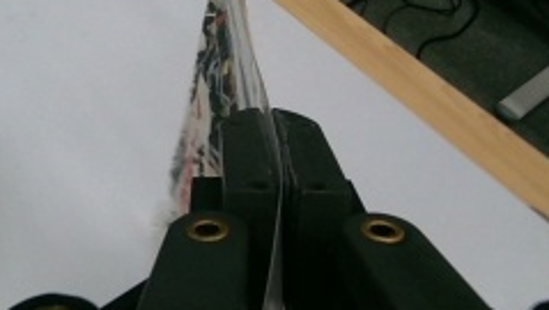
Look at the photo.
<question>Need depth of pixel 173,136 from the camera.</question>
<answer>0.401 metres</answer>
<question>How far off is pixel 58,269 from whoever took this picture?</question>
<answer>0.326 metres</answer>
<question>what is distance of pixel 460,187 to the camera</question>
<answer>0.433 metres</answer>
